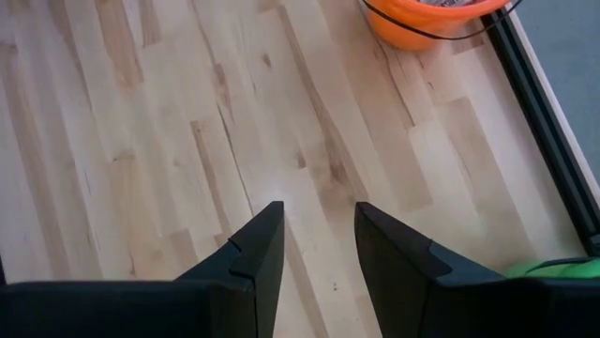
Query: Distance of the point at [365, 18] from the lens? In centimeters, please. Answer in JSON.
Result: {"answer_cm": 40.4}
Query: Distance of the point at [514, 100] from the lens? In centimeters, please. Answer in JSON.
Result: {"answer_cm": 37.3}
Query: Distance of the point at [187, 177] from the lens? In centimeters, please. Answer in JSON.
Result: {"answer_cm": 40.9}
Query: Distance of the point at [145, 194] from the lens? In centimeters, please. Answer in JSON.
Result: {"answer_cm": 41.3}
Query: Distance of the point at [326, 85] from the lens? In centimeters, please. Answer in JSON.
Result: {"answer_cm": 40.1}
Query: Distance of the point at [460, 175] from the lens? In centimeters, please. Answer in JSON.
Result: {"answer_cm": 37.2}
